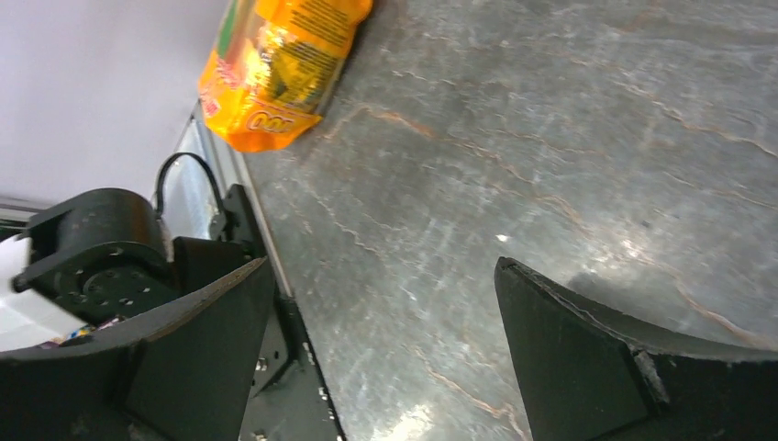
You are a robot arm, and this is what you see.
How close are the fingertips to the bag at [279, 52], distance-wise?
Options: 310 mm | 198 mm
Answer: 198 mm
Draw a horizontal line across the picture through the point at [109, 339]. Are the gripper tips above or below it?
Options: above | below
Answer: above
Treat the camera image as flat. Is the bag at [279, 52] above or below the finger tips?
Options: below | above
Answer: above
